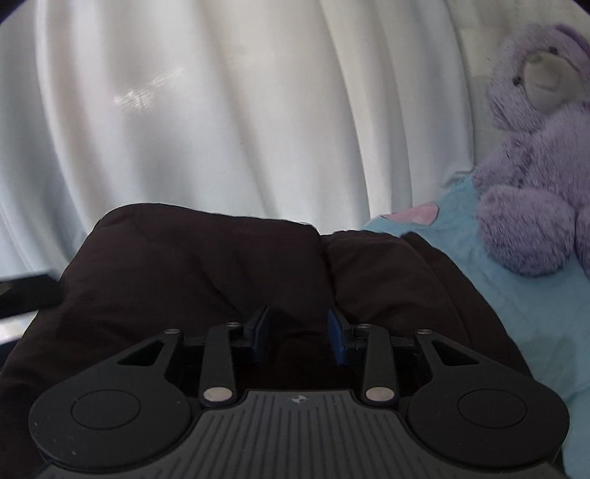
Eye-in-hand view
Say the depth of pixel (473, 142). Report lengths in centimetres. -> 45.1 centimeters
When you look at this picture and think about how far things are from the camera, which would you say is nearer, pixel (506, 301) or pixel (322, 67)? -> Pixel (506, 301)
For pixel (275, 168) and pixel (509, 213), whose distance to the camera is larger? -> Pixel (275, 168)
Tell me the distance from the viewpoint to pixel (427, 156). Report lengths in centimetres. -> 47.7 centimeters
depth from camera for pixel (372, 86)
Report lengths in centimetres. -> 39.4 centimeters
